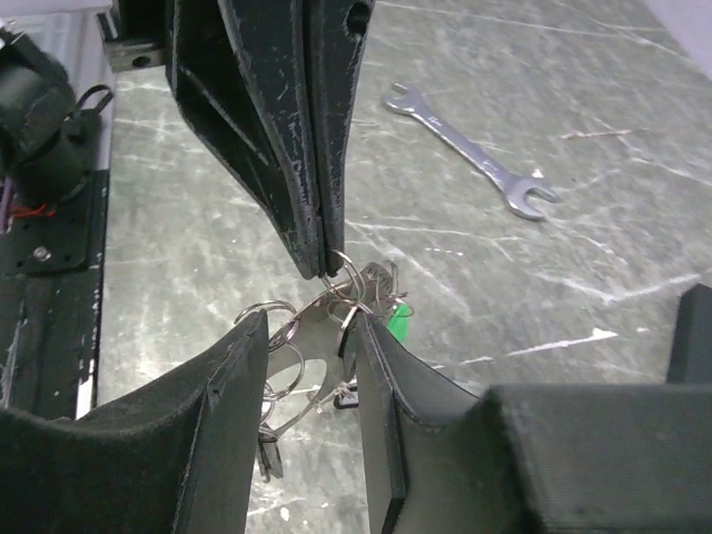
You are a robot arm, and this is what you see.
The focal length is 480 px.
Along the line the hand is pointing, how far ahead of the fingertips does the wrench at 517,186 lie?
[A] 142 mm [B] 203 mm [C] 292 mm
[C]
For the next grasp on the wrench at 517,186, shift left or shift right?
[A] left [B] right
[B]
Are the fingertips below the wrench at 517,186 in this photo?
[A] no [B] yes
[B]
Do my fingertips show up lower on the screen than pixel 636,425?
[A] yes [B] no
[B]
